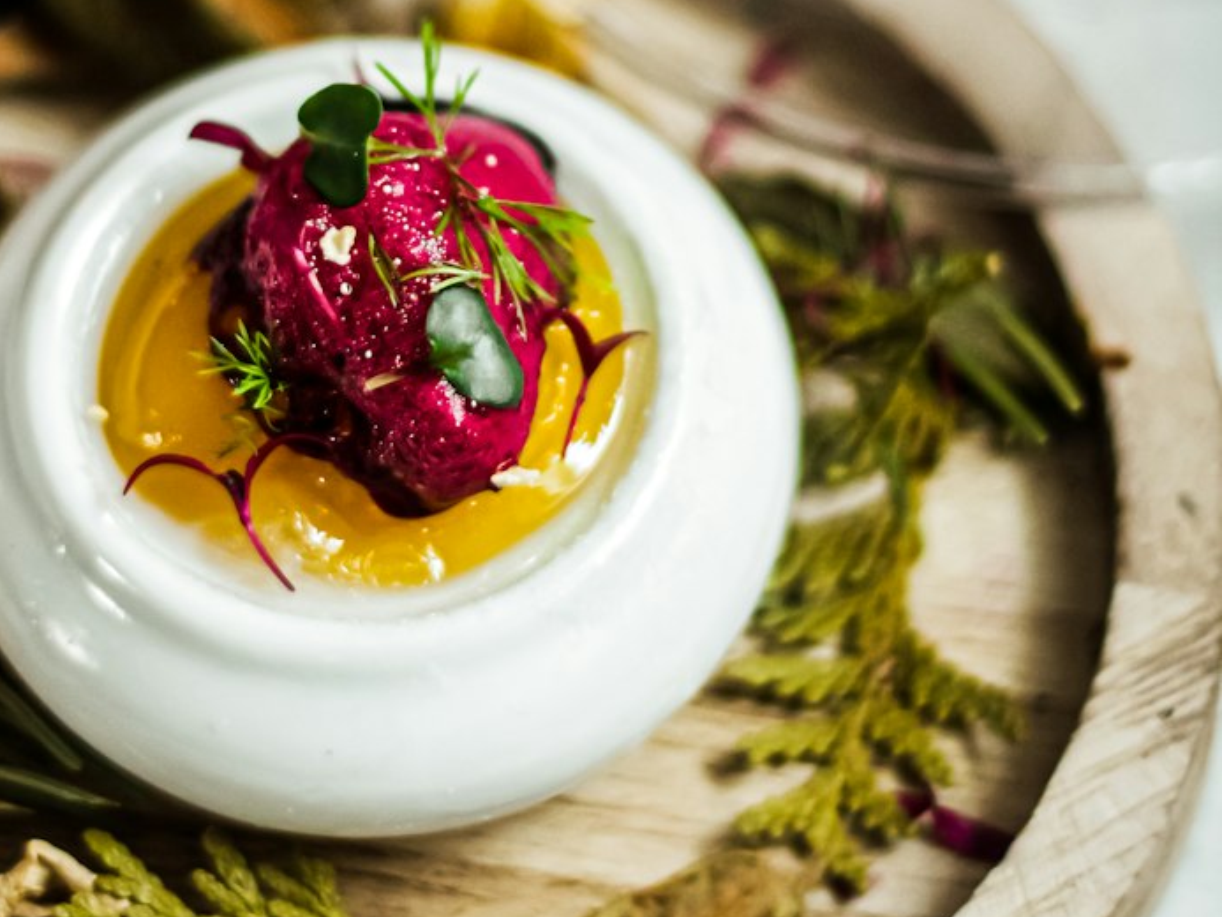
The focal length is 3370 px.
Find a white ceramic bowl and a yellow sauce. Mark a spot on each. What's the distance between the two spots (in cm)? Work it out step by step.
White ceramic bowl: at (355, 649), depth ≈ 36.1 cm
Yellow sauce: at (309, 485), depth ≈ 36.5 cm
Offset in the image plane ≈ 1.8 cm
Depth offset = 36.5 - 36.1 = 0.4 cm
Distance = √(offset in the image plane² + depth offset²) = √(1.8² + 0.4²) = 1.8 cm
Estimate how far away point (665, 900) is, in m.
0.384
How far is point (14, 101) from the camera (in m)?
0.459
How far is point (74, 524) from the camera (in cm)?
36.8
